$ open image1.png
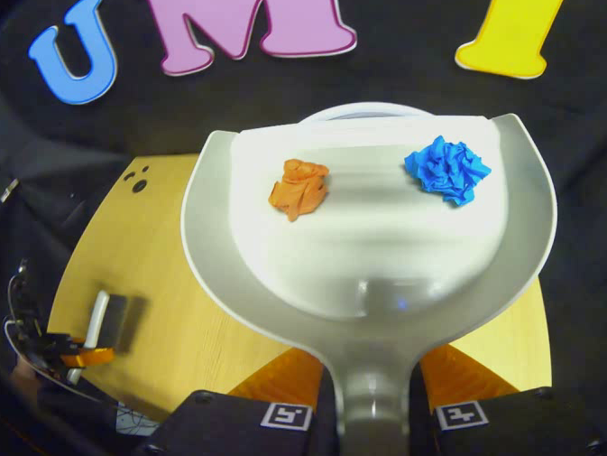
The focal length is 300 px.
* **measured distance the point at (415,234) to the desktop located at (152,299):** 52 cm.
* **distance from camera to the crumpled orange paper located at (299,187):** 17 cm.
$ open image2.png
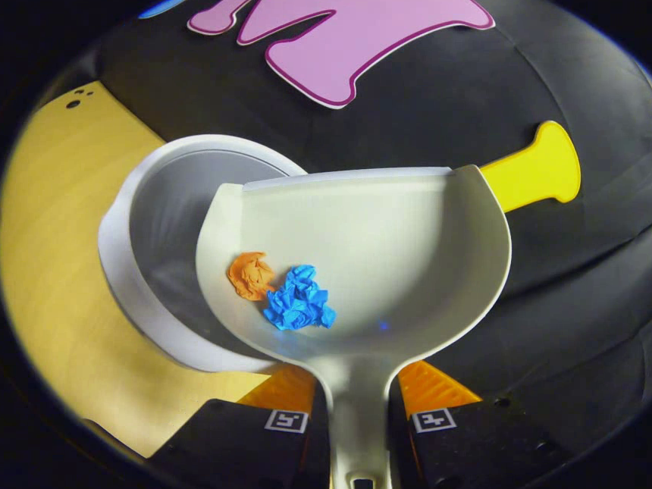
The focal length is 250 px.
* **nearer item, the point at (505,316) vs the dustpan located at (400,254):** The dustpan located at (400,254).
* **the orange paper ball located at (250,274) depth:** 16 cm.
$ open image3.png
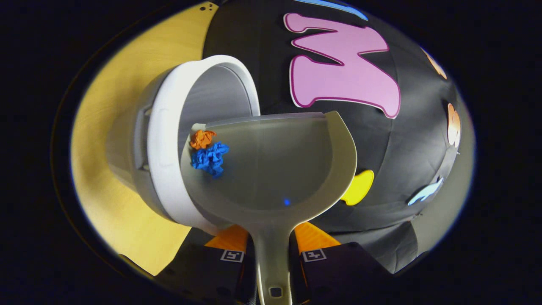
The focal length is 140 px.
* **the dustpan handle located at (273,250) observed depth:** 8 cm.
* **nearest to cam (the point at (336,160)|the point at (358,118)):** The point at (336,160).
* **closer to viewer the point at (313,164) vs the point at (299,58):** The point at (313,164).
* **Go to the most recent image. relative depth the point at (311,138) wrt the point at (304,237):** 8 cm.
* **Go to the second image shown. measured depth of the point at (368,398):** 9 cm.
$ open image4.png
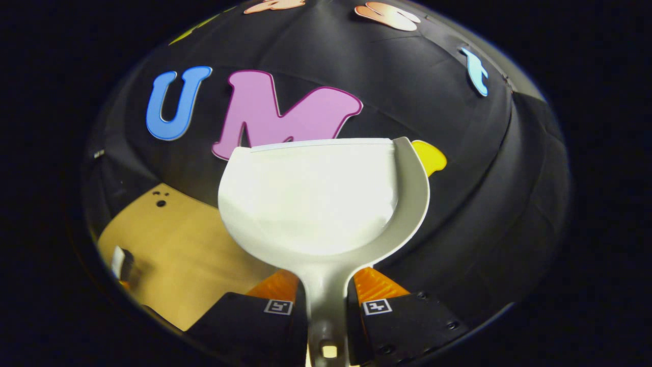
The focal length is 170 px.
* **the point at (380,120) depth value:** 39 cm.
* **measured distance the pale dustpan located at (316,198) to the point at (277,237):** 6 cm.
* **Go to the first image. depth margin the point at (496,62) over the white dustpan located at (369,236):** 8 cm.
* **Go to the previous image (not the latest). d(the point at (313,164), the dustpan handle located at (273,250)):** 11 cm.
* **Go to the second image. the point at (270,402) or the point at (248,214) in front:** The point at (270,402).
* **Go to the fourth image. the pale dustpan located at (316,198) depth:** 17 cm.
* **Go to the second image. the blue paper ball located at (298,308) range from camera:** 15 cm.
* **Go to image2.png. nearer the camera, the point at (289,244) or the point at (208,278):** The point at (208,278).
